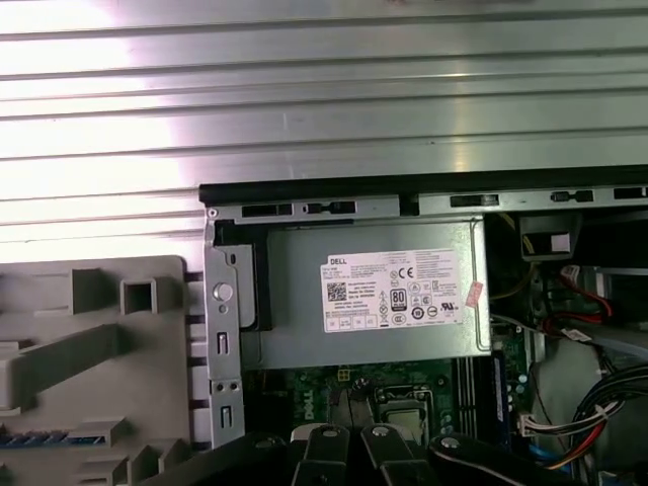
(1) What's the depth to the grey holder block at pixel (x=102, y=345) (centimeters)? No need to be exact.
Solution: 34
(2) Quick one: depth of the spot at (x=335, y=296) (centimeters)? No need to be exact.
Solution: 22
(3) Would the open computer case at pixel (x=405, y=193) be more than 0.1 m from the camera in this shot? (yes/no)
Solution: yes
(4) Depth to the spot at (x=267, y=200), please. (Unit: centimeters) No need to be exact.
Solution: 21
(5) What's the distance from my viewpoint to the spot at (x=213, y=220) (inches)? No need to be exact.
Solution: 8
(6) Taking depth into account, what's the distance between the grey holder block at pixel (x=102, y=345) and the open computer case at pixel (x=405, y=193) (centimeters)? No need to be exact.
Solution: 29
